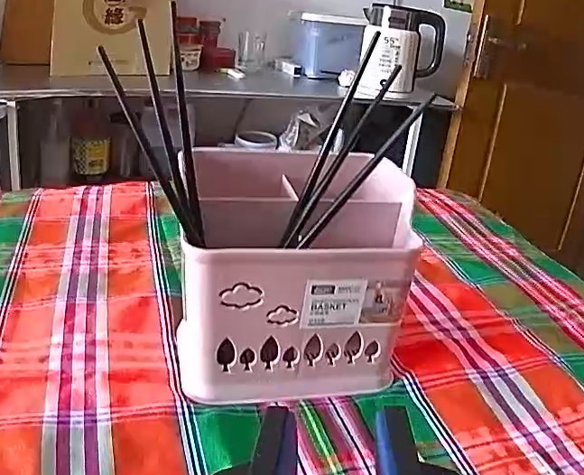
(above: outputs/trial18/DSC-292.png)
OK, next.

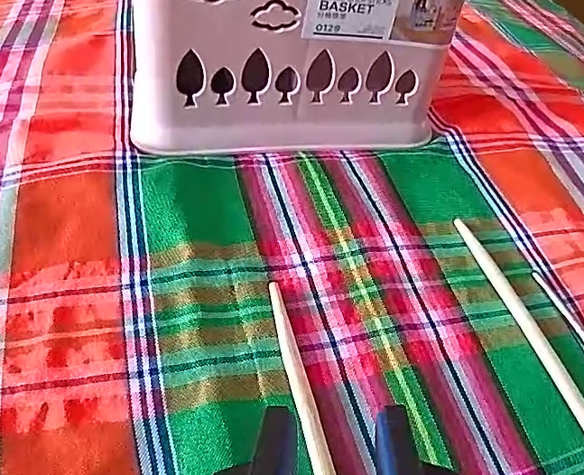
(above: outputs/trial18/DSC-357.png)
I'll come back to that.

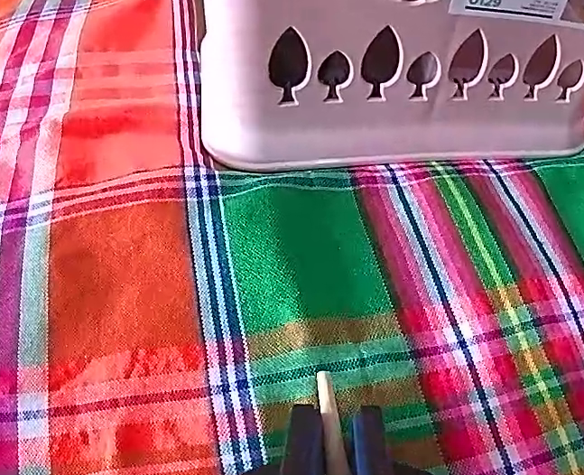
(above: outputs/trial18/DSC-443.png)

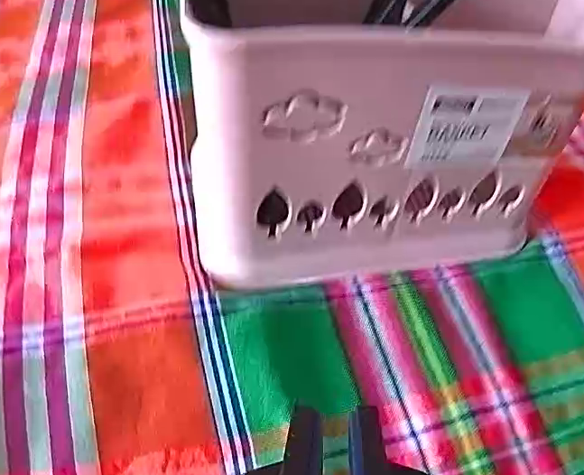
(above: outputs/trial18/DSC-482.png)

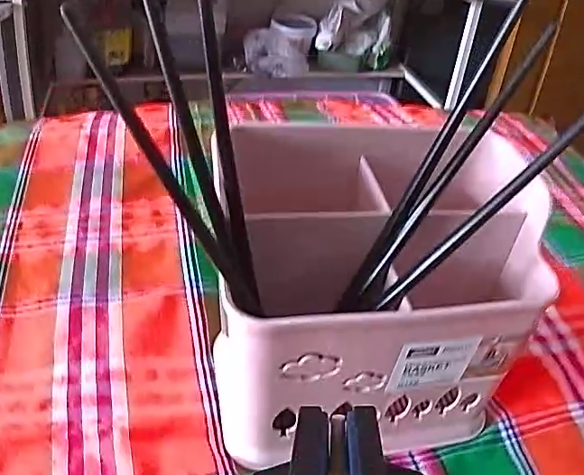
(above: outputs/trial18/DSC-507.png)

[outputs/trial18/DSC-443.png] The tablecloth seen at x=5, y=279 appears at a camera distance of one hundred forty-five millimetres.
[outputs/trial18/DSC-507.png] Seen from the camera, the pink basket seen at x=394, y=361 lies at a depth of two hundred twenty-nine millimetres.
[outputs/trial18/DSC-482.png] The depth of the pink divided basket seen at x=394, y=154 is one hundred eighty-five millimetres.
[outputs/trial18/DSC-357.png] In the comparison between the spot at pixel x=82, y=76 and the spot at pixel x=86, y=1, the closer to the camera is the spot at pixel x=82, y=76.
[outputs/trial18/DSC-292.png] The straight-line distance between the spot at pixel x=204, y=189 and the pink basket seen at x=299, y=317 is one hundred twelve millimetres.
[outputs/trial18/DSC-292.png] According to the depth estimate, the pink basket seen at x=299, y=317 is three hundred thirty-six millimetres from the camera.
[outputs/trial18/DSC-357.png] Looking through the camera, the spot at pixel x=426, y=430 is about one hundred fifty-seven millimetres away.
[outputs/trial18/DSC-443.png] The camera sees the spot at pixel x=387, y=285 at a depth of one hundred fifty millimetres.
